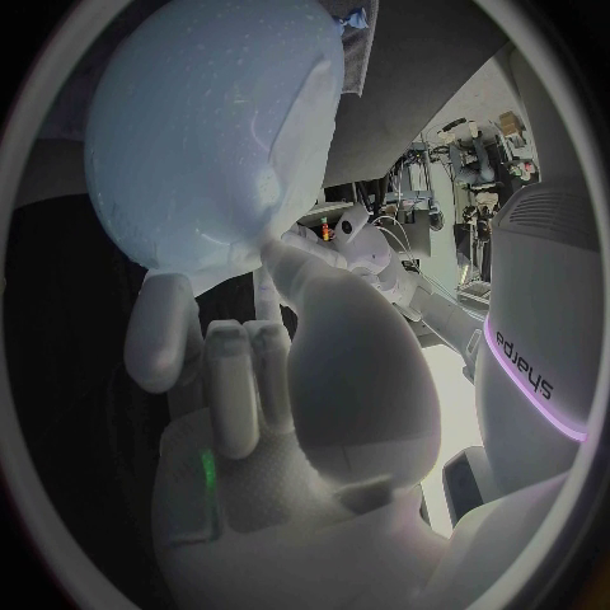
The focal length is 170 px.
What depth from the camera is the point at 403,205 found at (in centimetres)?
112.0

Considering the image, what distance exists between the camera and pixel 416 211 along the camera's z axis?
1130 mm

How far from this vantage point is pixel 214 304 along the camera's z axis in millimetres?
953

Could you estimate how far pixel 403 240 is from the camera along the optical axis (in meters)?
1.206

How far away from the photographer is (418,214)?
1126 millimetres

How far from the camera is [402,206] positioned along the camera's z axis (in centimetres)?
113.1

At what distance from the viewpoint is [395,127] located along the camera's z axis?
242 mm

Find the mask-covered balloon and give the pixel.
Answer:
(210, 127)
